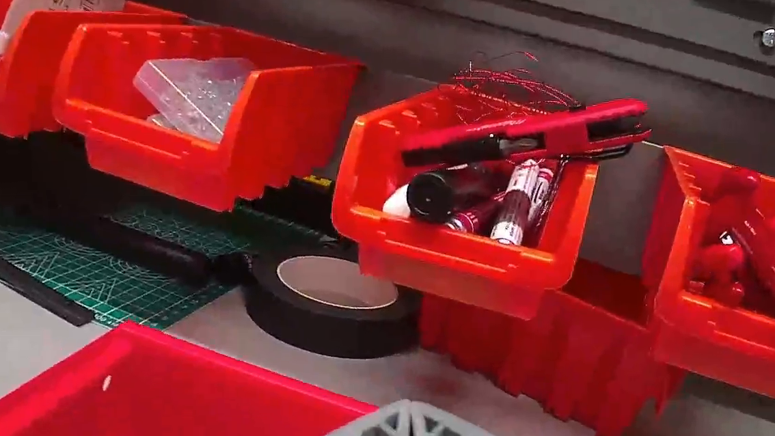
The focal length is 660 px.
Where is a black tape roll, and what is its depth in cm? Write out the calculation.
Pixel: (310, 299)
Opposite edges: (245, 298), (419, 308)
Apparent span = sqrt((419 - 245)**2 + (308 - 298)**2) = 174 px
True span ~ 10.5 cm
Depth = focal length * true span / apparent span = 660 * 10.5 / 174 = 39.8 cm
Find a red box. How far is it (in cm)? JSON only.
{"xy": [122, 431], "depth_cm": 20.6}
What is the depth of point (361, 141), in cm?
28.2
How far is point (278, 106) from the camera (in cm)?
32.3
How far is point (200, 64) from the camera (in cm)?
37.8
